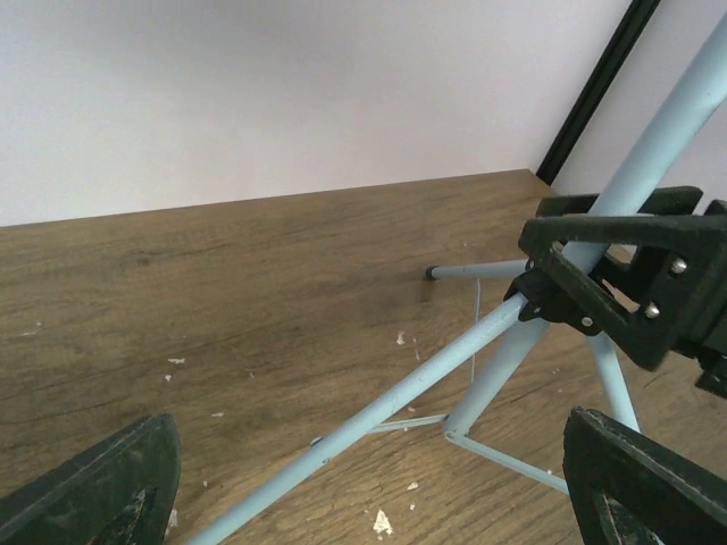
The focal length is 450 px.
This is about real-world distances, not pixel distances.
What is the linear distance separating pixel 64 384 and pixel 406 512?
313mm

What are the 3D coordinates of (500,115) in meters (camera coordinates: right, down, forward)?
(0.225, -0.274, 0.752)

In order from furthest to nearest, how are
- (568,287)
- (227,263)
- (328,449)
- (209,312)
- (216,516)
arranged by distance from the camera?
(227,263), (209,312), (216,516), (328,449), (568,287)

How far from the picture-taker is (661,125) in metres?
0.191

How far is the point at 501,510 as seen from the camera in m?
0.389

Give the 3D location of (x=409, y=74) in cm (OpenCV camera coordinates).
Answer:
(5.7, -27.9, 61.1)

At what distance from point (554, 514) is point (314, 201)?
486 millimetres

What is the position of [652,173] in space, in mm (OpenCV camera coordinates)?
(129, -47, 200)

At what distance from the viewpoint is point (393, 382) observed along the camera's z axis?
461 millimetres

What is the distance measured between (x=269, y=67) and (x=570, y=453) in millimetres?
530

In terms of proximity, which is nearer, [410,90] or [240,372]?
[240,372]

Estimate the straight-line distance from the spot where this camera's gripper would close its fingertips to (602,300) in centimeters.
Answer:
15.2

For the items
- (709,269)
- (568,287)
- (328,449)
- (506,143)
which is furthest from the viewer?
(506,143)

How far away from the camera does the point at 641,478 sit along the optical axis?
6.8 cm

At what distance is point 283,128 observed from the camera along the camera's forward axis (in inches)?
22.77

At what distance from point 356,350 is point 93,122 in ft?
1.213

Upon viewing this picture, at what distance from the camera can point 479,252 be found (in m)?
0.658

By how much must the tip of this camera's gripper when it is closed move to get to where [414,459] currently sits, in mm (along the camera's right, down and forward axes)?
(41, 132, 309)

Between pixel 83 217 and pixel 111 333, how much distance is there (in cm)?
18.8

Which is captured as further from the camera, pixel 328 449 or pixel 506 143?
pixel 506 143

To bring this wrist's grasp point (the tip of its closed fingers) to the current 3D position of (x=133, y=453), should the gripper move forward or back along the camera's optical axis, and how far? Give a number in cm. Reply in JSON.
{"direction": "back", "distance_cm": 1.8}

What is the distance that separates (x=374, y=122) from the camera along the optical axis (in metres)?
0.639

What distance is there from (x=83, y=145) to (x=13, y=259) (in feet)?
0.461

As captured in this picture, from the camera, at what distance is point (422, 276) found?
0.590 m

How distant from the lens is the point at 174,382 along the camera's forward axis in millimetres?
407

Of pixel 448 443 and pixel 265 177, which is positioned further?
pixel 265 177

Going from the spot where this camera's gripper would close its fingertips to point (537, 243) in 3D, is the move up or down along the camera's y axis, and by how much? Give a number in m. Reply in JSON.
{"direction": "up", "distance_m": 0.051}
